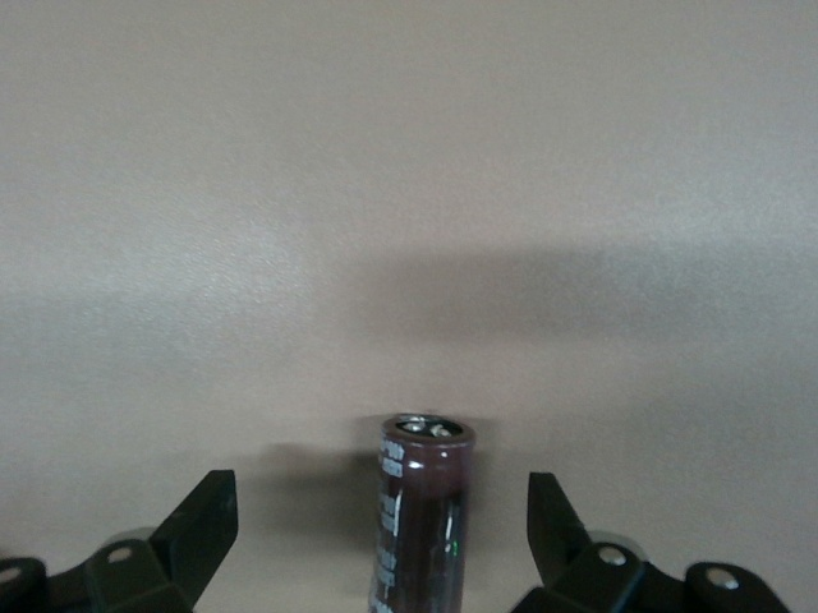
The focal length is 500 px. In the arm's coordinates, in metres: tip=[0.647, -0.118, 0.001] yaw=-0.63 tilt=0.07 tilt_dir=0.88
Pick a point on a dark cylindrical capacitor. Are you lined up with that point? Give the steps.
Dark cylindrical capacitor: at (424, 456)
Spot straight below the gripper: (381, 499)
Offset right in the picture ≈ 0.015 m
Offset up in the picture ≈ 0.021 m
Picture right, in the arm's axes = (cos(yaw), sin(yaw)) = (cos(-0.63), sin(-0.63)) = (0.808, -0.589)
Picture up, in the arm's axes = (-sin(yaw), cos(yaw)) = (0.589, 0.808)
Move = offset right * picture right + offset up * picture up = 0.015 * (0.808, -0.589) + 0.021 * (0.589, 0.808) = (0.024, 0.008) m
New position = tip + move = (0.647, -0.118) + (0.024, 0.008) = (0.671, -0.110) m
Length of the move = sqrt(0.024^2 + 0.008^2) = 0.025 m
Lined up (within 0.02 m)? 0.025 >= 0.02, so no
